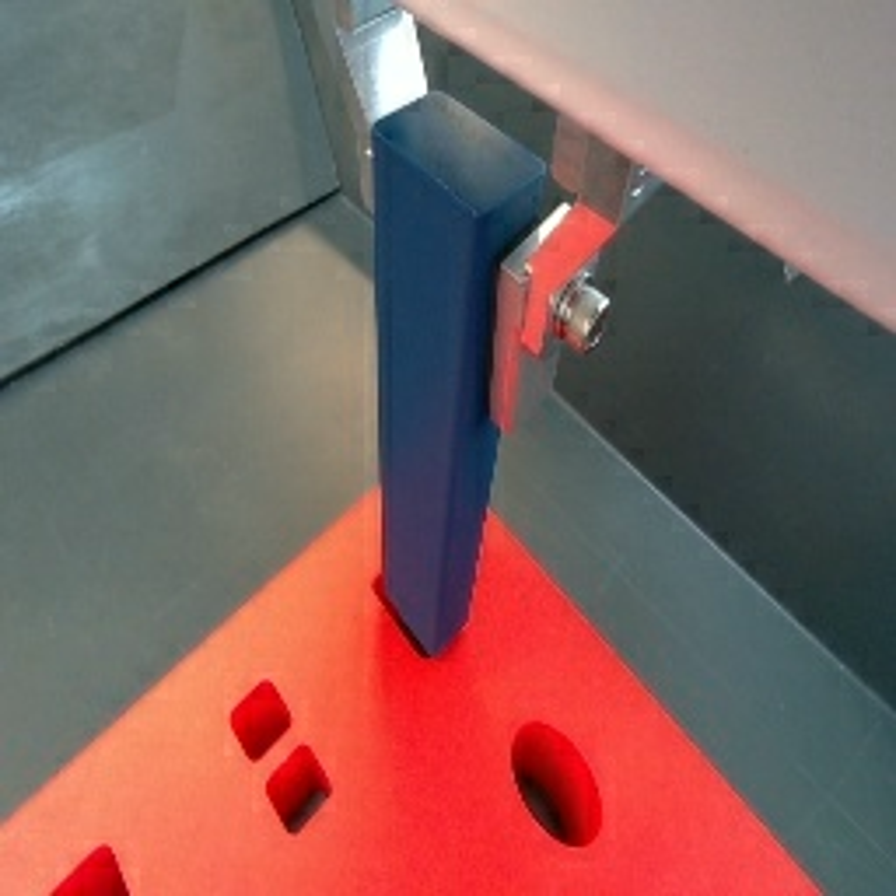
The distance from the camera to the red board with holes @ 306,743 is 8.0 inches.
